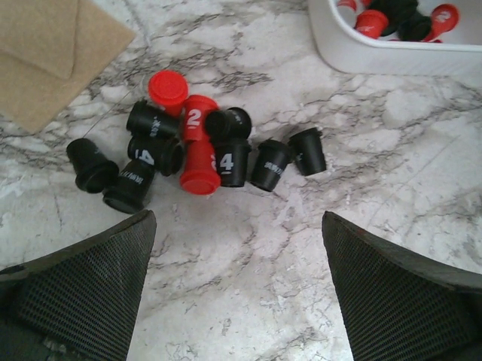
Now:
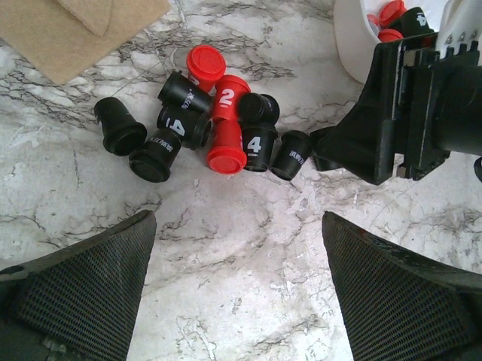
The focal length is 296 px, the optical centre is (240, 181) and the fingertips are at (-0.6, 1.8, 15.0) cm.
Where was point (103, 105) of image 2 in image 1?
[73, 148]
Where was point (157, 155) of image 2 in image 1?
[124, 190]
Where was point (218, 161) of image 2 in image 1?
[190, 185]
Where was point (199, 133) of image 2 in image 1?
[166, 160]
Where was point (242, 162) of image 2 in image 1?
[215, 182]
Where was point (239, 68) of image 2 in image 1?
[210, 83]
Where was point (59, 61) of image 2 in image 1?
[31, 111]
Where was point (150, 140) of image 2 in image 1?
[120, 174]
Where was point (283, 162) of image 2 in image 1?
[261, 174]
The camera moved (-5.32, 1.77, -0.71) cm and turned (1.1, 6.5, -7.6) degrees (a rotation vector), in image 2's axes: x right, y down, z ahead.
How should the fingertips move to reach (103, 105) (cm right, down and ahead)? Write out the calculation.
In image 1: (73, 148)
Lens distortion: small
With the camera's turn undone = (73, 148) rotated by (-1.1, -6.5, 7.6) degrees = (32, 126)
Disparity in x = 32 - 103 = -71 px
Pixels from centre = 32 - 240 = -208 px
Depth = (focal length * move right - pixels from centre * move ahead) / disparity = (296 * (-5.32) - (-208) * (-0.71)) / (-71) = (-1574.72 - 147.68) / (-71) = -1722.4 / (-71) = 24.3 cm
Right of the camera = (x - centre x) * depth / focal length = (103 - 240) * 24.3 / 296 = -11.2 cm
Down from the camera = (y - centre y) * depth / focal length = (105 - 181) * 24.3 / 296 = -6.2 cm
Offset = (right, down, depth) - fingertips = (-11.2, -6.2, 24.3) - (-0.6, 1.8, 15.0) = (-10.6, -8.0, 9.3) cm
Between the fingers? no
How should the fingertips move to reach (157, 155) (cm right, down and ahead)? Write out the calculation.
In image 1: (124, 190)
Lens distortion: small
With the camera's turn undone = (124, 190) rotated by (-1.1, -6.5, 7.6) degrees = (83, 178)
Disparity in x = 83 - 157 = -74 px
Pixels from centre = 83 - 240 = -157 px
Depth = (focal length * move right - pixels from centre * move ahead) / disparity = (296 * (-5.32) - (-157) * (-0.71)) / (-74) = (-1574.72 - 111.47) / (-74) = -1686.19 / (-74) = 22.8 cm
Right of the camera = (x - centre x) * depth / focal length = (157 - 240) * 22.8 / 296 = -6.4 cm
Down from the camera = (y - centre y) * depth / focal length = (155 - 181) * 22.8 / 296 = -2.0 cm
Offset = (right, down, depth) - fingertips = (-6.4, -2.0, 22.8) - (-0.6, 1.8, 15.0) = (-5.8, -3.8, 7.8) cm
Between the fingers? no
